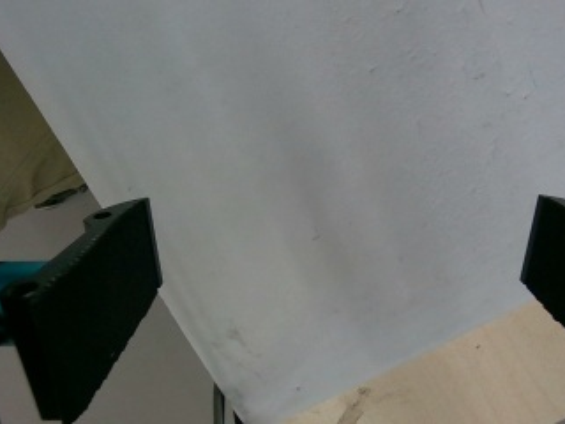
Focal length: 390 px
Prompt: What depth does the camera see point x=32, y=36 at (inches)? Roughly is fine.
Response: Approximately 8 in.

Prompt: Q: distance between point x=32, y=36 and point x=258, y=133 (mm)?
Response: Approximately 125 mm.

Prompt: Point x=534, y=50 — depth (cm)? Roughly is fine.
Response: Approximately 20 cm.

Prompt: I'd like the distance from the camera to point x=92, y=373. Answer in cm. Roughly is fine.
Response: Approximately 8 cm.

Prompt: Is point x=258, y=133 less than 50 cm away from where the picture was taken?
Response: Yes.

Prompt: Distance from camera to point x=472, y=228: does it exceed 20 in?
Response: No.

